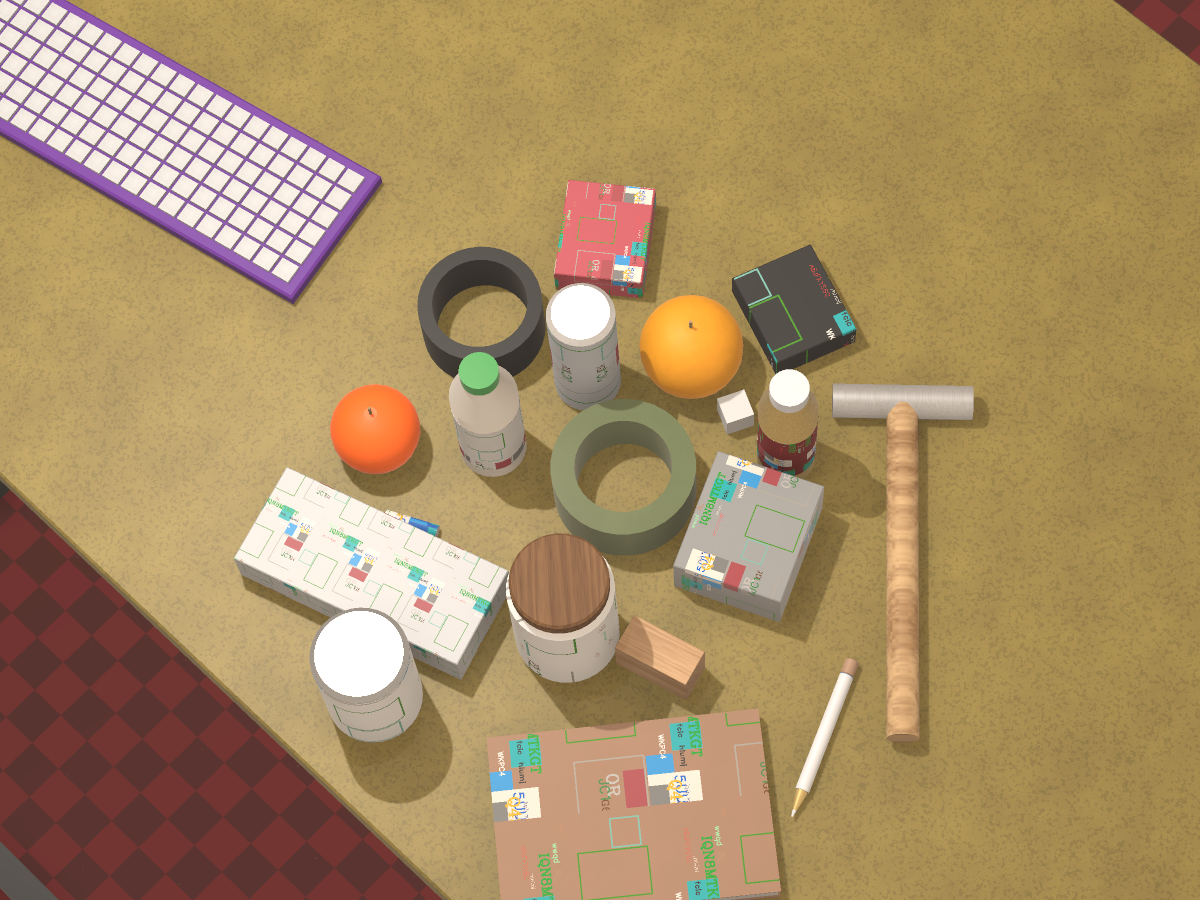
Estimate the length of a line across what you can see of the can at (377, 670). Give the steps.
Physical size ~ 7.2 cm
Edges: (320, 690), (413, 659)
Size in pixels = sqrt((413 - 320)**2 + (690 - 659)**2) = 98 px
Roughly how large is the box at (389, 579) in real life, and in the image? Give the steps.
Physical size ~ 20.1 cm
Edges: (258, 516), (489, 627)
Size in pixels = sqrt((489 - 258)**2 + (627 - 516)**2) = 256 px
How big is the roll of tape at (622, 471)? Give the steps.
Physical size ~ 12.2 cm
Edges: (620, 399), (625, 555)
Size in pixels = sqrt((625 - 620)**2 + (555 - 399)**2) = 156 px
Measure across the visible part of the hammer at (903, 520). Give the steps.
Physical size ~ 28.8 cm
Edges: (903, 385), (903, 742)
Size in pixels = 742 - 385 = 357 px
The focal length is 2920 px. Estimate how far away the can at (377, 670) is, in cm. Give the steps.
Depth = focal length * physical size / size in pixels = 2920 * 7.2 / 98 = 214.5 cm
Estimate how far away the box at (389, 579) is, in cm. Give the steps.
Depth = focal length * physical size / size in pixels = 2920 * 20.1 / 256 = 229.3 cm
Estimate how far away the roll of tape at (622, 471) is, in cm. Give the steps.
Depth = focal length * physical size / size in pixels = 2920 * 12.2 / 156 = 228.4 cm
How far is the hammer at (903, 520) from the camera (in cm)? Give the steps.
Depth = focal length * physical size / size in pixels = 2920 * 28.8 / 357 = 235.6 cm
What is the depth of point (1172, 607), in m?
2.251
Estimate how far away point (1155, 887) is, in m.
2.170
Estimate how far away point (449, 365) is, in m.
2.326
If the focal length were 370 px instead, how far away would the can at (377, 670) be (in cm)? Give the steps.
Depth = focal length * physical size / size in pixels = 370 * 7.2 / 98 = 27.2 cm
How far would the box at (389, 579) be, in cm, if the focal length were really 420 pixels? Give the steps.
Depth = focal length * physical size / size in pixels = 420 * 20.1 / 256 = 33.0 cm
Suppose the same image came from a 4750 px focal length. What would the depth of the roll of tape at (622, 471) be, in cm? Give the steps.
Depth = focal length * physical size / size in pixels = 4750 * 12.2 / 156 = 371.5 cm
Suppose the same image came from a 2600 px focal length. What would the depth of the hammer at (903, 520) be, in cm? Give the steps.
Depth = focal length * physical size / size in pixels = 2600 * 28.8 / 357 = 209.7 cm
